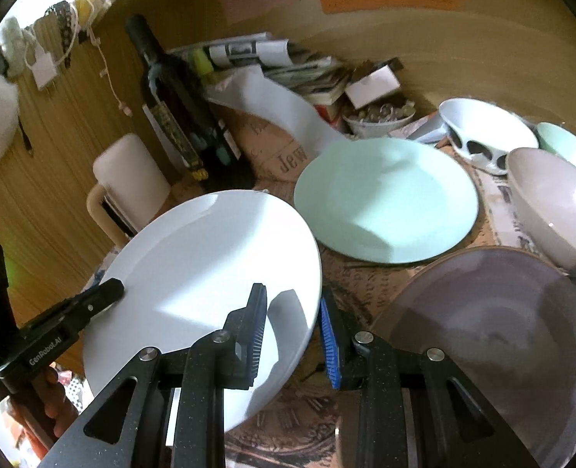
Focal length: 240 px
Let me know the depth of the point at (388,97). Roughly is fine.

Its depth is about 27 cm.

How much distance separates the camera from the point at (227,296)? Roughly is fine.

Around 15 cm.

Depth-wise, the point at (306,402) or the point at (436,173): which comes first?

Going with the point at (306,402).

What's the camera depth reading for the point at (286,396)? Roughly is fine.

The depth is 12 cm.

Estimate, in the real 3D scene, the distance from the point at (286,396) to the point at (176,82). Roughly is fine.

About 31 cm, straight-line.

